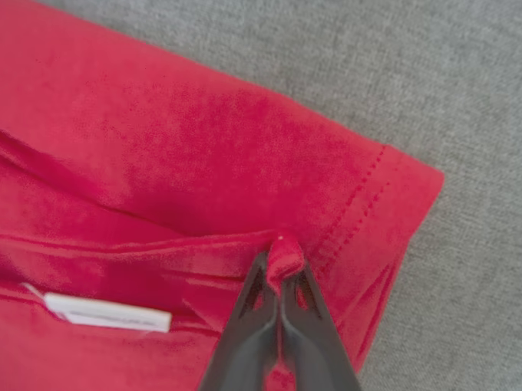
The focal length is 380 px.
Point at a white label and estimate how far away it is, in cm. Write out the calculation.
Position in the image: (108, 313)
Edge pixels: (45, 305), (170, 324)
Size in pixels = √((170 - 45)² + (324 - 305)²) = 126 px
True size ≈ 3.6 cm
Depth = focal length · true size / size in pixels = 380 · 3.6 / 126 = 10.9 cm
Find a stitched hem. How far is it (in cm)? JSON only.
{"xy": [369, 192], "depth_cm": 9.5}
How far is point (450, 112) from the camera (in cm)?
9.9
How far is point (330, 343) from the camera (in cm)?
6.9
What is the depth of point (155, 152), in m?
0.096
